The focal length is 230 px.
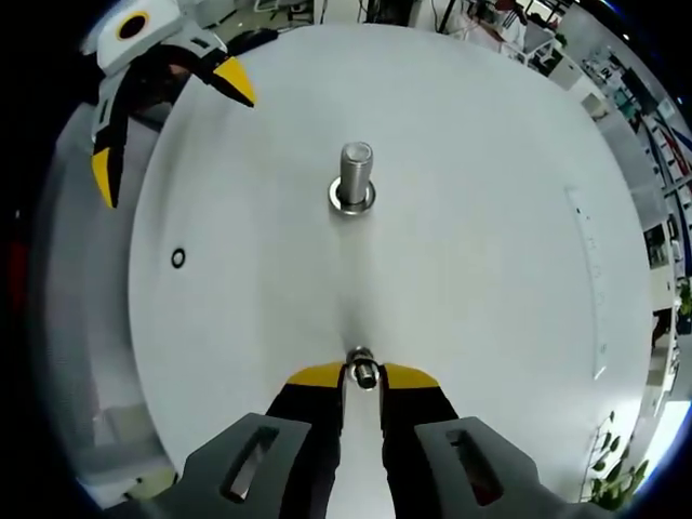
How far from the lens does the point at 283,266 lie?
0.554 feet

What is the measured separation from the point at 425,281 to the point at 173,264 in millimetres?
222

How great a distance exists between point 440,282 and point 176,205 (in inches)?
10.10

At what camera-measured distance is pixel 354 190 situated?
5.82 inches

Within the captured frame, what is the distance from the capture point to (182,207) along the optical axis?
0.174 m

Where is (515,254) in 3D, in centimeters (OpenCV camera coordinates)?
(15.7, -0.9, 18.4)

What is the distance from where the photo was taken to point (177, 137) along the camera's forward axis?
0.629 ft

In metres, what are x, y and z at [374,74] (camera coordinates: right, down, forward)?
(0.027, -0.251, 0.225)

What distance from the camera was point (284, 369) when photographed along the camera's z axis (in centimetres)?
15.3

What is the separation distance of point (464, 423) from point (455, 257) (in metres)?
0.146

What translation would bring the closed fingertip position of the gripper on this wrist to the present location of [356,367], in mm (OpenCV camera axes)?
(-3, 0, 2)

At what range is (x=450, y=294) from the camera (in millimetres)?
172

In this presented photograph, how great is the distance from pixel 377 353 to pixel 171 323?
181mm

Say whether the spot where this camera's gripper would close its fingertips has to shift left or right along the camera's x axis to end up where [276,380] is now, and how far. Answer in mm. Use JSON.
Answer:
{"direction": "left", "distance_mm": 63}

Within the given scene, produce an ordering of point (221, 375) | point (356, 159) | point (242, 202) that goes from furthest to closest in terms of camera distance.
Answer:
point (242, 202) → point (221, 375) → point (356, 159)

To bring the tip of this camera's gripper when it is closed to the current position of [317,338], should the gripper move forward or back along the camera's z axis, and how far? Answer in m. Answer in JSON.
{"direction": "forward", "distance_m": 0.034}

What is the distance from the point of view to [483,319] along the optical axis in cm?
16.9

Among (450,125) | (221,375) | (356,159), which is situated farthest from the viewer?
(450,125)

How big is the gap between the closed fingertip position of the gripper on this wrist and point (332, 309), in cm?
5.2

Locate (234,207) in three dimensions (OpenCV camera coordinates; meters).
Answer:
(-0.104, -0.050, 0.176)

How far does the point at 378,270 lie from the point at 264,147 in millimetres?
160

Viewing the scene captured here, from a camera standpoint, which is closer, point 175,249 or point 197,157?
point 175,249

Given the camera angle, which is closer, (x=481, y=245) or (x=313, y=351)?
(x=313, y=351)

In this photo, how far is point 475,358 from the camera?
0.162 meters

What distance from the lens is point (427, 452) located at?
4.3 centimetres

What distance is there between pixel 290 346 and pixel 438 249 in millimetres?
139

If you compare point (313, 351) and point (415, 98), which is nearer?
point (313, 351)
